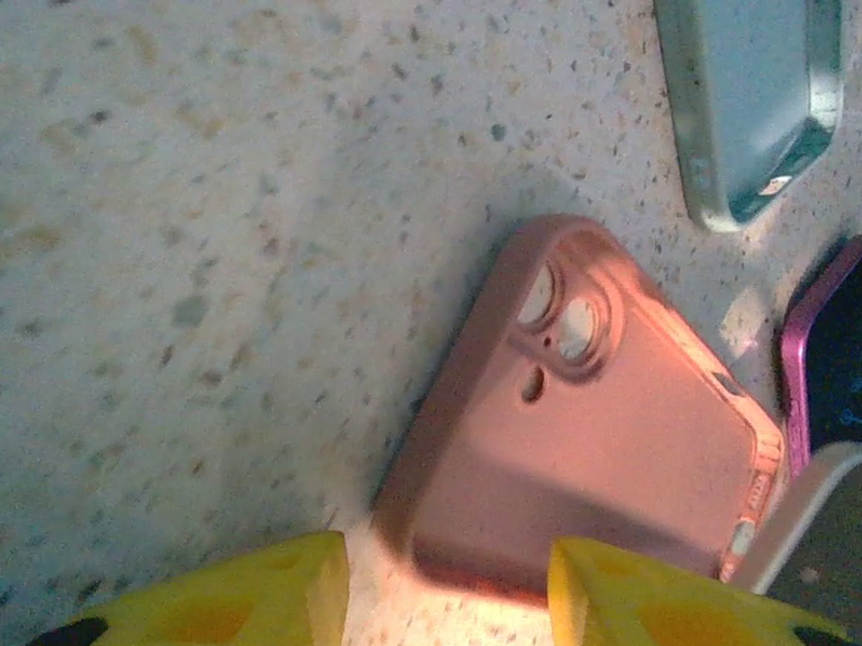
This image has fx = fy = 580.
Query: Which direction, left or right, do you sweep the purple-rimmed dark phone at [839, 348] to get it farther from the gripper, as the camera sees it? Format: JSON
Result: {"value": "right"}
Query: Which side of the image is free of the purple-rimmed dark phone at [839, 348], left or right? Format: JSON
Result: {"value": "left"}
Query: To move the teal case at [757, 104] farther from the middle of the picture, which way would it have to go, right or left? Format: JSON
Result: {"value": "right"}
